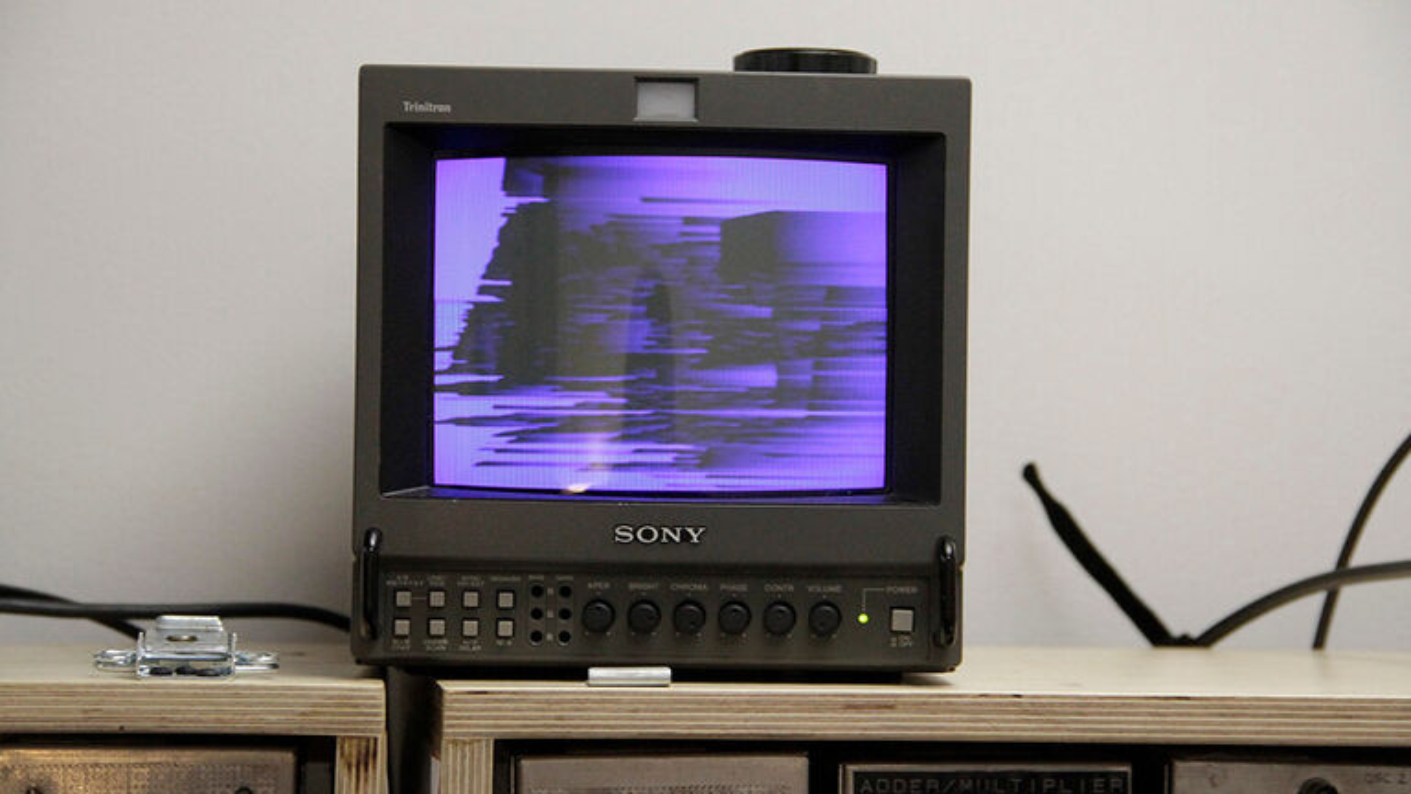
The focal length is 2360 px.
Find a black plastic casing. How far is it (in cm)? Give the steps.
Location: (732, 524)
Edges: (357, 337), (963, 403)
Size in pixels = √((963 - 357)² + (403 - 337)²) = 610 px
Actual size ≈ 21.8 cm
Depth = focal length × actual size / size in pixels = 2360 × 21.8 / 610 = 84.3 cm
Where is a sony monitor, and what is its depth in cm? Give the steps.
Location: (662, 368)
Edges: (359, 396), (959, 346)
Size in pixels = √((959 - 359)² + (396 - 346)²) = 602 px
Actual size ≈ 21.8 cm
Depth = focal length × actual size / size in pixels = 2360 × 21.8 / 602 = 85.5 cm
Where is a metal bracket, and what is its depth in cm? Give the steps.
Location: (186, 651)
Edges: (94, 655), (278, 655)
Size in pixels = 278 - 94 = 184 px
Actual size ≈ 6.5 cm
Depth = focal length × actual size / size in pixels = 2360 × 6.5 / 184 = 83.4 cm
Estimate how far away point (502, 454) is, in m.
0.864
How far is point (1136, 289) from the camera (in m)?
1.085
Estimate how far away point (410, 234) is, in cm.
86.1
